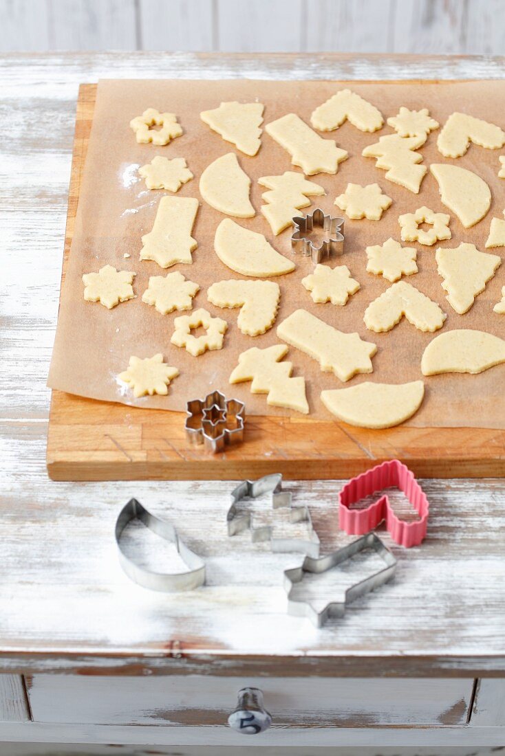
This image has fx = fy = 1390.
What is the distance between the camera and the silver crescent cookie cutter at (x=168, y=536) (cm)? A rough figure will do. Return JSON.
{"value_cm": 81}
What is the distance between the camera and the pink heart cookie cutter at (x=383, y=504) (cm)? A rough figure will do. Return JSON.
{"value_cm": 81}
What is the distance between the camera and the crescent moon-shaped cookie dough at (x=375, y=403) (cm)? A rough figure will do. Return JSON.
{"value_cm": 86}
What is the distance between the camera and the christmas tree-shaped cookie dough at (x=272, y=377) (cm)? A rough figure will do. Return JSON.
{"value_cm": 88}
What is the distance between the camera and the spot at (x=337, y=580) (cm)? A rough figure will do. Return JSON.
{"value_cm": 79}
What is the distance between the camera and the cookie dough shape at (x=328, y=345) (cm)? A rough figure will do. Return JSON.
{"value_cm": 90}
